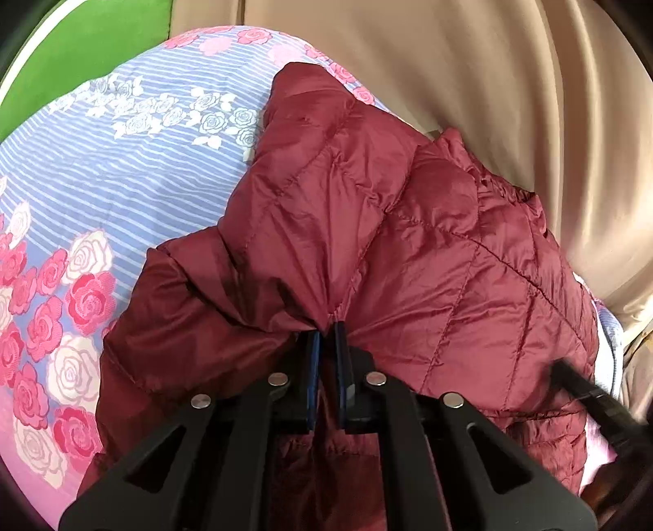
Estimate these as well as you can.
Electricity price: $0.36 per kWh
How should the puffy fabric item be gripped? Pinch a fold of the fabric gently and lift slowly so it doesn't snag or tear.
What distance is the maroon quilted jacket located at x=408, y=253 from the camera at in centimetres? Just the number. 13.9
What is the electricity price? The electricity price is $0.36 per kWh.
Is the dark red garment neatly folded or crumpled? Crumpled and bunched up
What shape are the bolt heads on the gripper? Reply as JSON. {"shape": "round"}
